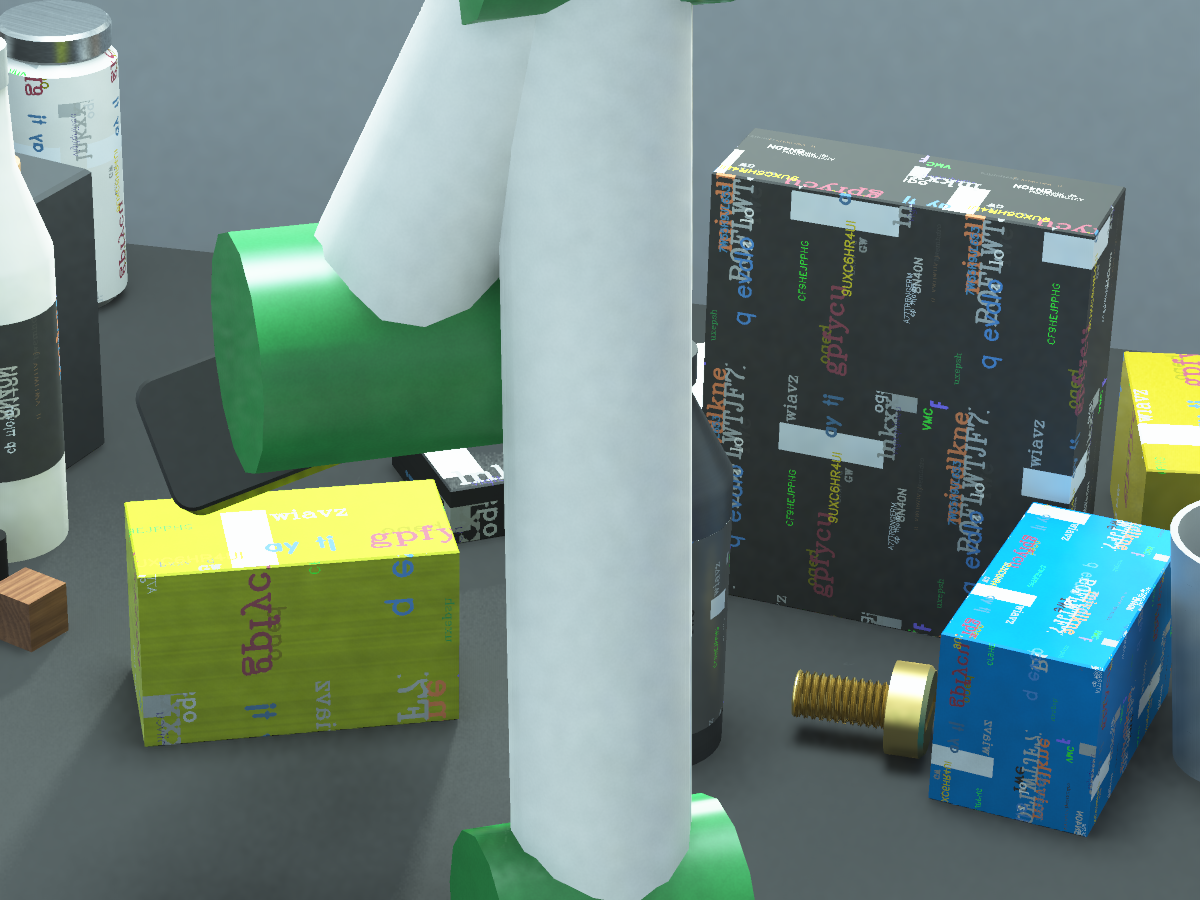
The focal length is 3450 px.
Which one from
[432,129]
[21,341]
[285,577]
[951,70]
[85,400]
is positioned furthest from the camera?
[951,70]

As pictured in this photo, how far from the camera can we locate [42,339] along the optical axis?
1.49 meters

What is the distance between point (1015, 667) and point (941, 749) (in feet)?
0.17

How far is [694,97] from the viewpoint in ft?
6.74

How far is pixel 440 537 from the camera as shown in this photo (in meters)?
1.38

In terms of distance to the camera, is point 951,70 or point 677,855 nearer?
point 677,855

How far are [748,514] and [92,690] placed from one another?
0.29m

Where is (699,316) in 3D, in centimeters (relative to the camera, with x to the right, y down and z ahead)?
(5.1, -6.8, 176.6)

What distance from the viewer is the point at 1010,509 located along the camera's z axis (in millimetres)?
1440

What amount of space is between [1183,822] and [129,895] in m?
0.41

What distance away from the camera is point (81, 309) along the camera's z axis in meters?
1.58

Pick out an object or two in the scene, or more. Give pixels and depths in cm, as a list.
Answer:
- bolt [875, 704]: 138.5 cm

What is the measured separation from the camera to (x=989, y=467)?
1.44 m

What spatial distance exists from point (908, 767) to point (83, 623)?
1.180ft

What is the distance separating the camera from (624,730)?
1.02 m

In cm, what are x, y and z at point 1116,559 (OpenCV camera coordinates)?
(20.8, 4.4, 138.6)

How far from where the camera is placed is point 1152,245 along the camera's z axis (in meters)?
2.04

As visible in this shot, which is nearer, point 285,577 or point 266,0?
point 285,577
